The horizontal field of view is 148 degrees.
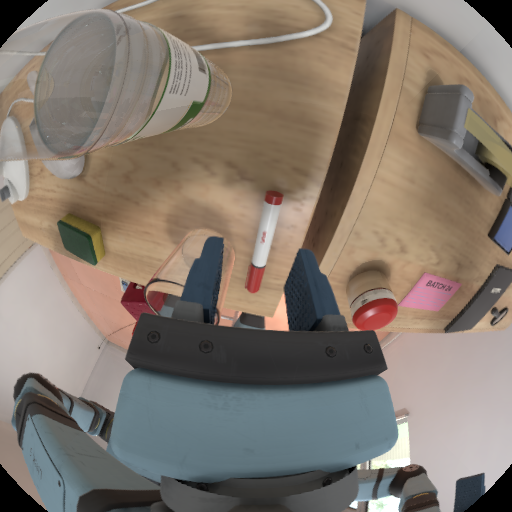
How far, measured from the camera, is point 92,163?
0.180 m

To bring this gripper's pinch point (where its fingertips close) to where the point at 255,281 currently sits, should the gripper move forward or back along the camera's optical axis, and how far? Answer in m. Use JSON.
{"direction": "forward", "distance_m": 0.111}

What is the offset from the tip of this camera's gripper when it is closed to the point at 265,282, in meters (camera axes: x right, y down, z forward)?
(0.012, 0.030, 0.135)

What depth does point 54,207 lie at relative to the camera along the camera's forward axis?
0.760ft

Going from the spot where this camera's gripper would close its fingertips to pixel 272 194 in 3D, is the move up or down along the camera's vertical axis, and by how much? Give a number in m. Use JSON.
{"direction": "up", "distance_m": 0.063}

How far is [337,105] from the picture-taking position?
127 millimetres

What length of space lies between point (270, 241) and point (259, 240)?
0.46 inches

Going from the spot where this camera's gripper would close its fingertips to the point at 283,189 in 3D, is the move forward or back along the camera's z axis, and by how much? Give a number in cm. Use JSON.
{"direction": "forward", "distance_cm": 5.4}

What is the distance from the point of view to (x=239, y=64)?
114 mm

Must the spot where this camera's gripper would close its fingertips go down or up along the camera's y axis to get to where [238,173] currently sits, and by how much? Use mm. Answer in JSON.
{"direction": "up", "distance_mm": 86}

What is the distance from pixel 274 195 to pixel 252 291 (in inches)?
5.09

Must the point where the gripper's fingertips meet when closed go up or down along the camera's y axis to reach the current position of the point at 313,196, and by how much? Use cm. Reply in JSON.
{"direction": "up", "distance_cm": 6.5}

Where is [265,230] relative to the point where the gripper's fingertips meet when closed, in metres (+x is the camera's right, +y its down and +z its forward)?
(0.009, -0.032, 0.066)

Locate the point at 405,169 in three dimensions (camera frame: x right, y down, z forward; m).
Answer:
(0.151, -0.087, 0.147)

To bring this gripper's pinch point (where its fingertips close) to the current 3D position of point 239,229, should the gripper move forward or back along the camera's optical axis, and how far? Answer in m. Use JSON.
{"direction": "forward", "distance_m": 0.089}

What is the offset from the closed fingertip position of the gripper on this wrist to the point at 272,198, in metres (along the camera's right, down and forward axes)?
(0.014, -0.058, 0.044)

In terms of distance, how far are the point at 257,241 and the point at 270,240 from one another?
0.014 m

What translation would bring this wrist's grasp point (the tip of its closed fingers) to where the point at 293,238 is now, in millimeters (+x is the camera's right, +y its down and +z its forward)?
(41, -26, 87)

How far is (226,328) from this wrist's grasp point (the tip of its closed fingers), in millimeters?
71

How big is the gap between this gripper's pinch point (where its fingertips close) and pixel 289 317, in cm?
4.0
